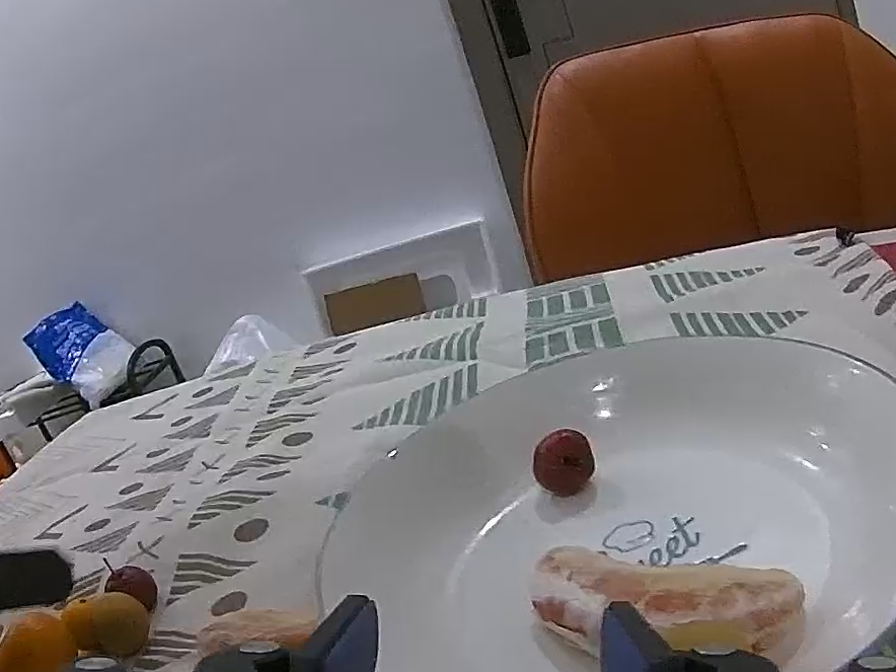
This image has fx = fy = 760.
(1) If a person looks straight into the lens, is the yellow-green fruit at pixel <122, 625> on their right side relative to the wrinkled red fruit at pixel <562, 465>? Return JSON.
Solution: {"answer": "yes"}
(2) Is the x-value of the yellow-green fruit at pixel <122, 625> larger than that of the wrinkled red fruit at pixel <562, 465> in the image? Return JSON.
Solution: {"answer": "no"}
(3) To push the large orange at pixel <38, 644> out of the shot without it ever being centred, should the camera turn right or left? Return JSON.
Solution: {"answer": "right"}
